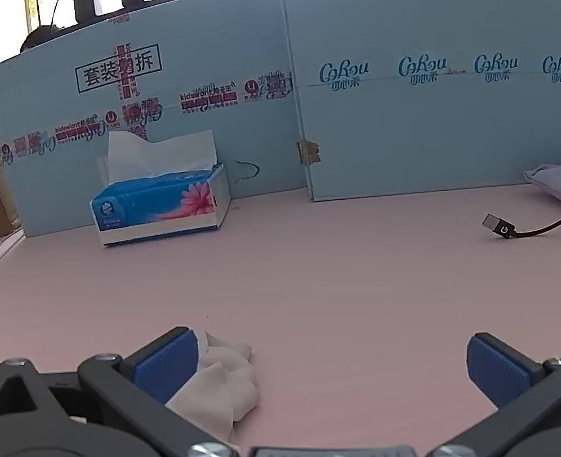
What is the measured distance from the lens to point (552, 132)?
1.419ft

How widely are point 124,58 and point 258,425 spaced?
0.502 meters

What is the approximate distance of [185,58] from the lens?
52.3cm

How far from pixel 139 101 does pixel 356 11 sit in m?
0.313

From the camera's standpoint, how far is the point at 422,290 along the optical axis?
0.312 m

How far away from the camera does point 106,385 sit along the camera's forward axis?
0.078 meters

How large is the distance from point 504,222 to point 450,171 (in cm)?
14.2

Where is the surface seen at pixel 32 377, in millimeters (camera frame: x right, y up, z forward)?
(-54, -31, 74)

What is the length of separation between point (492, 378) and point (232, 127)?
1.653 ft

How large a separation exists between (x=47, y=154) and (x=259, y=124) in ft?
1.095

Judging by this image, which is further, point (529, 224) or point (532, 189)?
point (532, 189)

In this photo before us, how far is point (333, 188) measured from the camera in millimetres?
514

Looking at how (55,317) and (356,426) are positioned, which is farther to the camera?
(55,317)

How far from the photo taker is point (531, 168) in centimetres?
45.6

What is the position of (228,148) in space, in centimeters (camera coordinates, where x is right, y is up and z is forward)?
(-7.2, 10.8, 56.7)

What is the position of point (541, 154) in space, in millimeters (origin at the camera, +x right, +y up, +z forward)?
(323, 95, 446)

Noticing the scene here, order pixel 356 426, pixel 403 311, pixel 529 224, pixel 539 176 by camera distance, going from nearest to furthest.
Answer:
pixel 356 426 → pixel 403 311 → pixel 529 224 → pixel 539 176

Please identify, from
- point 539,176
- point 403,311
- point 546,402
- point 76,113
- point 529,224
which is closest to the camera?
point 546,402

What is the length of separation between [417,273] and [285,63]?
332mm

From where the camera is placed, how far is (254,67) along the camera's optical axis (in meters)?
0.525

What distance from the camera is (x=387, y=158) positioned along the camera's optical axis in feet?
1.594

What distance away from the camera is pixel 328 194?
517 mm

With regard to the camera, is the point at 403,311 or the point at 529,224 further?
the point at 529,224
